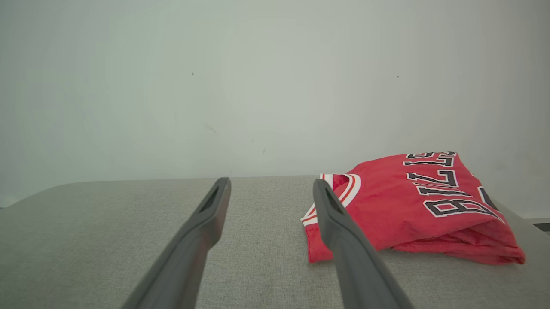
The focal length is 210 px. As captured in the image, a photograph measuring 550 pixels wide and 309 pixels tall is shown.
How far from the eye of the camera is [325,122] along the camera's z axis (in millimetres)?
627

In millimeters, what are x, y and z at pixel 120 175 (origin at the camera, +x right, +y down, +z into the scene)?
(-560, 13, 769)

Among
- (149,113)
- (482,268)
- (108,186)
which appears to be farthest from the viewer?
(149,113)

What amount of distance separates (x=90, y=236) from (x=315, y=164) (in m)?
0.566

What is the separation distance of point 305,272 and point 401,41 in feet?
2.002

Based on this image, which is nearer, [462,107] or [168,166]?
[462,107]

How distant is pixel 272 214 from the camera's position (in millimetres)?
334

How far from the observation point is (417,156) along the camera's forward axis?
0.320 metres

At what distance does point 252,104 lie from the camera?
0.628m

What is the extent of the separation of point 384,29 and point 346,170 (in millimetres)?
392

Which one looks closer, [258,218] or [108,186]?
[258,218]

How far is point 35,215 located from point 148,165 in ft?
1.149

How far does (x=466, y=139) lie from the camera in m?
0.605

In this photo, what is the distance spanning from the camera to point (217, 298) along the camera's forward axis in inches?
8.47

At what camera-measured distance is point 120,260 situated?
269 millimetres

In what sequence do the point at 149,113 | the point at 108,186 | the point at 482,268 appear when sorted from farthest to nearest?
the point at 149,113 → the point at 108,186 → the point at 482,268

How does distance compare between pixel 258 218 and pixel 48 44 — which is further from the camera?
pixel 48 44

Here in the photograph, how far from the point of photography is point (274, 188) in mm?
422

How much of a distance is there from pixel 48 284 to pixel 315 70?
661 millimetres

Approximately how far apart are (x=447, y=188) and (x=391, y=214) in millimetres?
86

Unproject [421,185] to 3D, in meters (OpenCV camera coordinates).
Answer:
(0.182, 0.017, 0.256)

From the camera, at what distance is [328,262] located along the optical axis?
0.242 m

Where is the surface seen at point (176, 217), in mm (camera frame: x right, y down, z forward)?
(-160, 75, 347)
